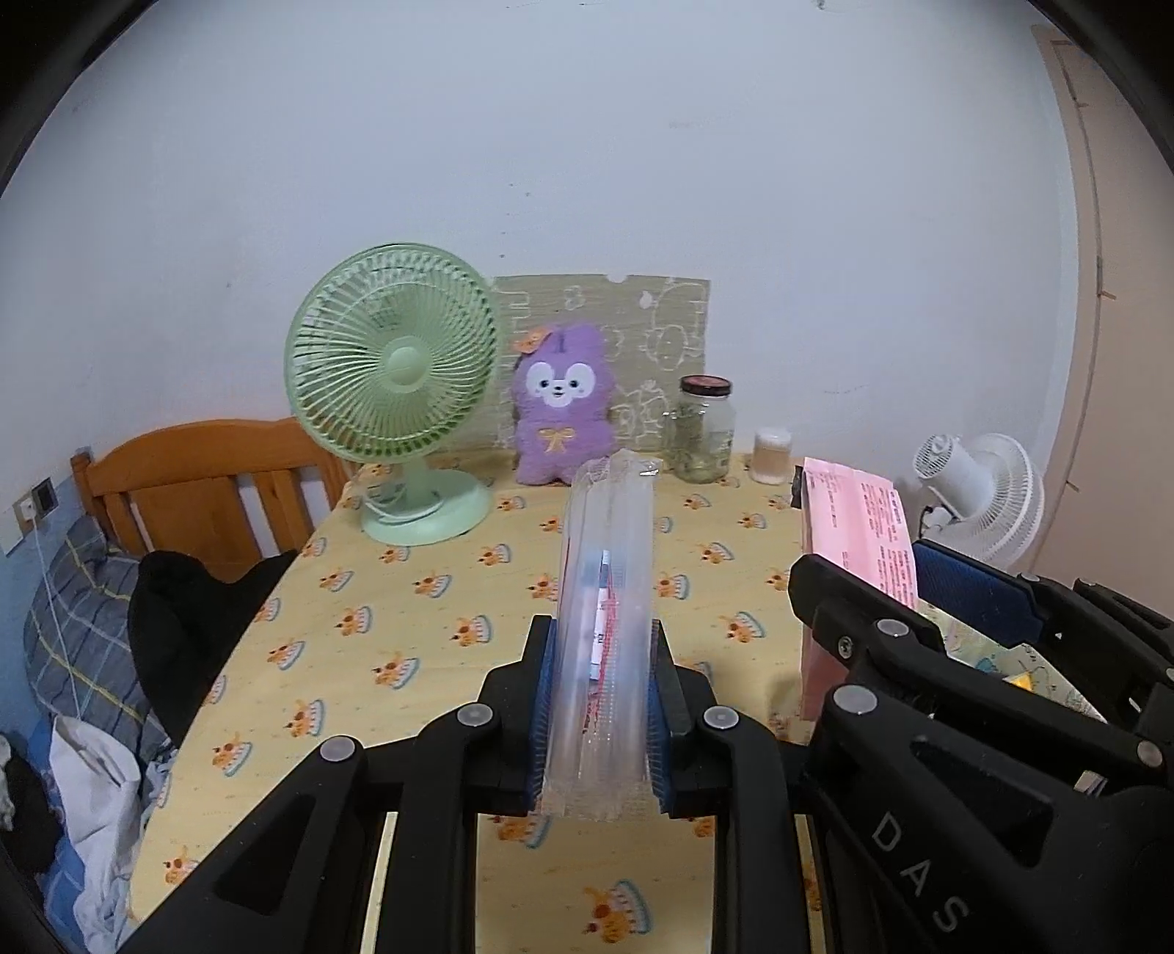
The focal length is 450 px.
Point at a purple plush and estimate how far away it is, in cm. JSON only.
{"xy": [564, 385], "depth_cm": 57.1}
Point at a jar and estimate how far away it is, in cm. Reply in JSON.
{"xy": [698, 428], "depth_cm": 58.3}
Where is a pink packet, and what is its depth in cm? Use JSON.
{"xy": [853, 518], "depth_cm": 13.1}
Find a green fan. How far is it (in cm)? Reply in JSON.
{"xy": [393, 343], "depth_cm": 34.5}
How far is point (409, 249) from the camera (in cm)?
32.2
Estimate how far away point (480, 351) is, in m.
0.412
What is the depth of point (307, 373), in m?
0.324
